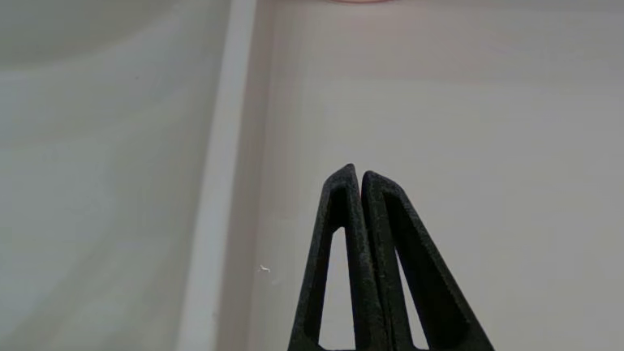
When the spot at (x=281, y=18) and the spot at (x=58, y=254) are compared by distance to the camera, the closer is the spot at (x=58, y=254).
In this image, the depth of the spot at (x=20, y=17) is roughly forty-two centimetres.
The distance from the camera to the spot at (x=359, y=136) is thirty-three centimetres.
The photo places the spot at (x=142, y=62) at a depth of forty-one centimetres.
The spot at (x=527, y=28) lies at roughly thirty-eight centimetres from the camera.
The distance between the camera and the spot at (x=96, y=185) comes out to thirty-six centimetres.
